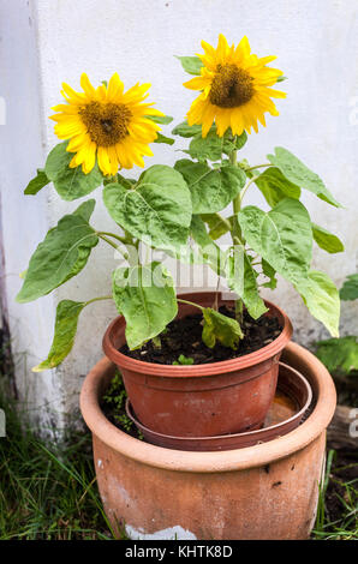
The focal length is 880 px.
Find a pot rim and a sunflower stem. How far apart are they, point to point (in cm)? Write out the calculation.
Pot rim: pixel (210, 457), depth ≈ 115.1 cm
Sunflower stem: pixel (237, 235), depth ≈ 124.3 cm
Offset in the image plane ≈ 29.7 cm
Depth offset = 124.3 - 115.1 = 9.2 cm
Total distance = √(offset in the image plane² + depth offset²) = √(29.7² + 9.2²) = 31.1 cm
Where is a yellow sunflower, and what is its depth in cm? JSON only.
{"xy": [106, 125], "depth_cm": 108.9}
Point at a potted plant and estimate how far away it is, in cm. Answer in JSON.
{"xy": [175, 229], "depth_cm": 107.7}
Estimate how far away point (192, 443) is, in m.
1.20
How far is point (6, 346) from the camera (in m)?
1.60
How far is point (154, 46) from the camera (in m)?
1.33
